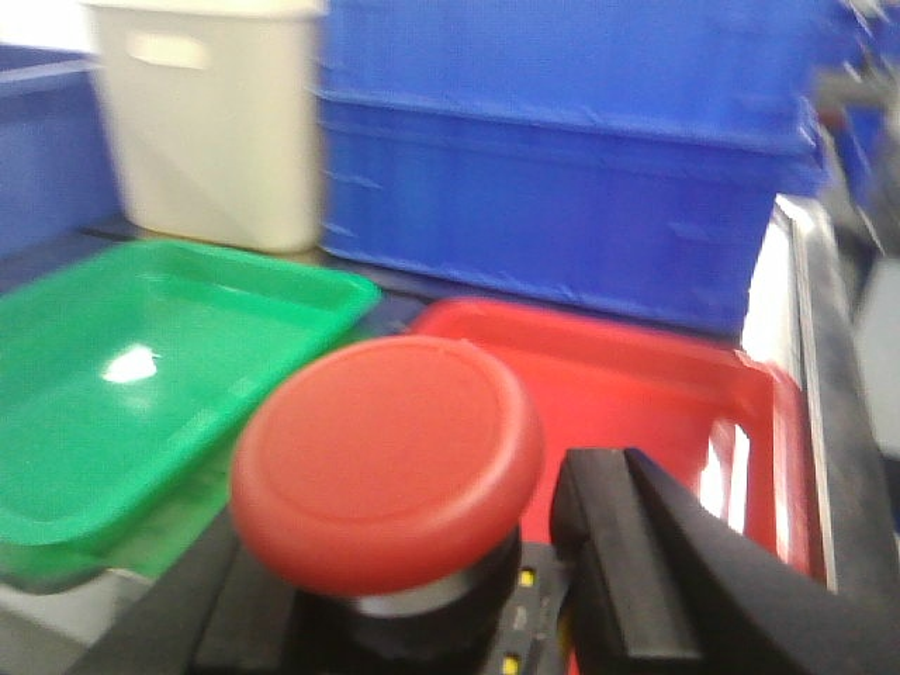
How wide is the red button at (x=388, y=464), so I know how far to open the claw, in cm?
Answer: 3.7
